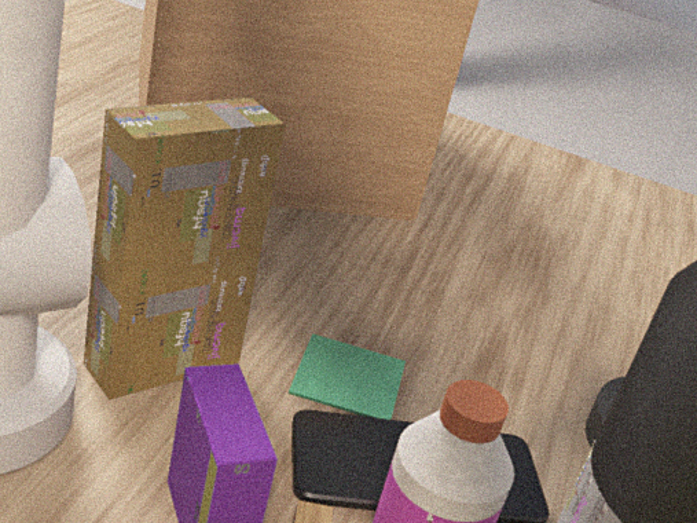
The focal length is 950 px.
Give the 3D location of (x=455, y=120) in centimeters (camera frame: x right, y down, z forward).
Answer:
(12.1, -15.9, 107.2)

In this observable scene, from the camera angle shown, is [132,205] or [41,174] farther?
[132,205]

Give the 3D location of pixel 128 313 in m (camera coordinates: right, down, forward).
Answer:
(-0.124, 0.029, 0.538)

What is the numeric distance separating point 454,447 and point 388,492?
0.157ft

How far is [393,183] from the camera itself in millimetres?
820

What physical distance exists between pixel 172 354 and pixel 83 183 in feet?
0.838

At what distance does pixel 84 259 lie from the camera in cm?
46.9

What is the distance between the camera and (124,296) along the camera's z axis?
1.736ft

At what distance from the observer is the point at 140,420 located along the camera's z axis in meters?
0.558

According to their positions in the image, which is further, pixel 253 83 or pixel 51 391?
pixel 253 83

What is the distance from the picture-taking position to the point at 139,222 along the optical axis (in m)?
0.507

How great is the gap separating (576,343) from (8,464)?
42.5cm

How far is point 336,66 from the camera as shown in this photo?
752 millimetres

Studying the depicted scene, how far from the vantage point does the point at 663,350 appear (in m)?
0.323

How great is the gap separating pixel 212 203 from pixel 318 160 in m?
0.273

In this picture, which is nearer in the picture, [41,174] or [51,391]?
[41,174]

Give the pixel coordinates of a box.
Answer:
[220,472]

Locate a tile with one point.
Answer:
(348, 377)

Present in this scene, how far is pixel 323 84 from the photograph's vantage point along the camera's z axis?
758 millimetres

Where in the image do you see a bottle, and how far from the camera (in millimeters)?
[440,497], 437 millimeters
